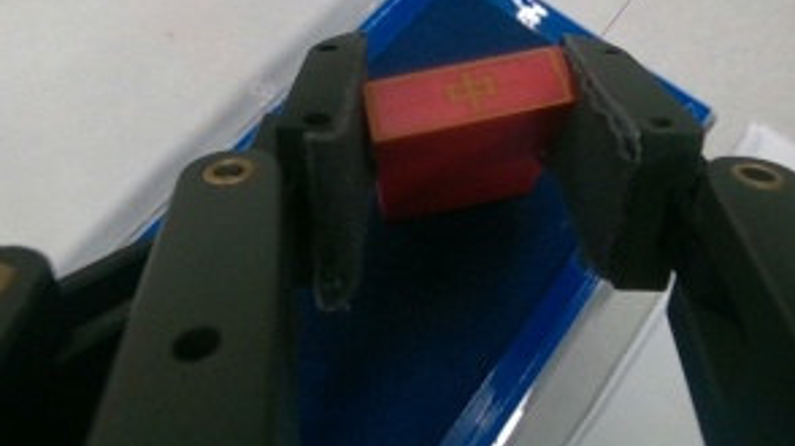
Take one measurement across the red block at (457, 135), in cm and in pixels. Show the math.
Physical size ~ 2.8 cm
Opposite edges: (376, 152), (564, 114)
Size in the image = sqrt((564 - 376)**2 + (152 - 114)**2) = 192 px
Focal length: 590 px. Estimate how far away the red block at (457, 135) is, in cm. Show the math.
Distance = focal length * physical size / size in the image = 590 * 2.8 / 192 = 8.6 cm
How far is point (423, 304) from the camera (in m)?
0.123
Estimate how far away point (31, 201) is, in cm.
14.3
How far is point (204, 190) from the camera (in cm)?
6.8
